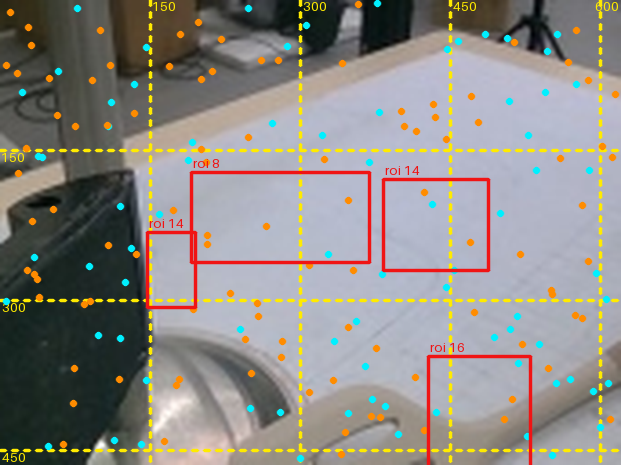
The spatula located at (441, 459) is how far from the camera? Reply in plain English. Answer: It's 12.4 in away.
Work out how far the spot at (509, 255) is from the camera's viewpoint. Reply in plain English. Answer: 18.0 in from the camera.
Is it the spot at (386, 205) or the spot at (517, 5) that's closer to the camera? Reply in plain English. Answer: I'd say the spot at (386, 205).
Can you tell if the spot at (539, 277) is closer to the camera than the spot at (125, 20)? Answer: Yes.
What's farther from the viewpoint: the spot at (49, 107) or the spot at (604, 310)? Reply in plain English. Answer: That would be the spot at (49, 107).
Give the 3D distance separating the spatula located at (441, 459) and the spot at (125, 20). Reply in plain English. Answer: Somewhere around 85.2 in.
